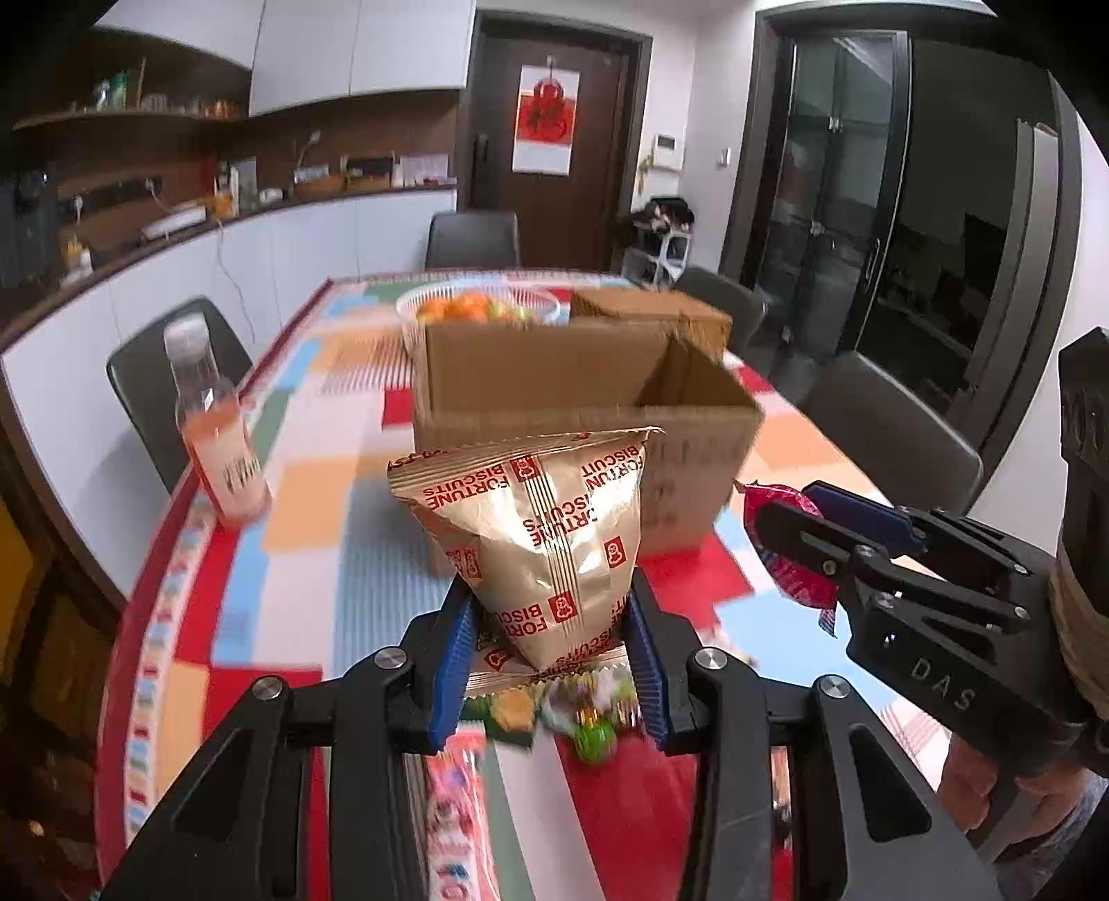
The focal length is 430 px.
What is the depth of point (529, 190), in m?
2.049
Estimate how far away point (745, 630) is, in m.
0.301
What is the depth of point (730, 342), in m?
0.818
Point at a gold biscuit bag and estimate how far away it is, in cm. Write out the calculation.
Position in the image: (538, 534)
Edge pixels: (517, 443), (547, 674)
Span in the image = sqrt((547 - 517)**2 + (674 - 443)**2) = 233 px
Actual span ~ 5.9 cm
Depth = focal length * actual span / span in the image = 430 * 5.9 / 233 = 10.9 cm
